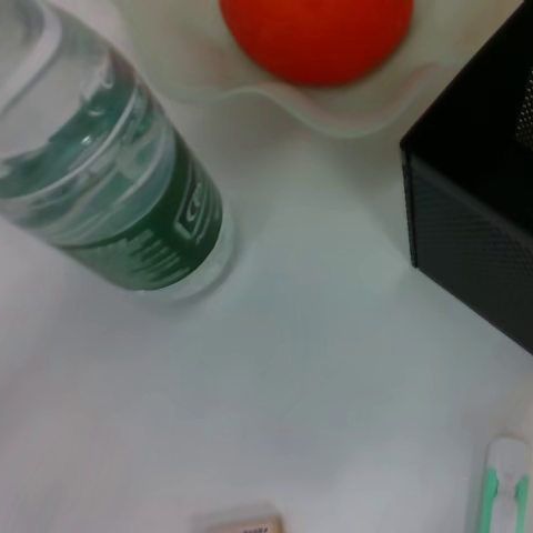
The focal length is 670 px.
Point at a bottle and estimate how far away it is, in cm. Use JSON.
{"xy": [113, 200], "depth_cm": 20.5}
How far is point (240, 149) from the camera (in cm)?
31.8
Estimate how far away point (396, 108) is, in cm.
25.5
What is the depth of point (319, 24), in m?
0.282
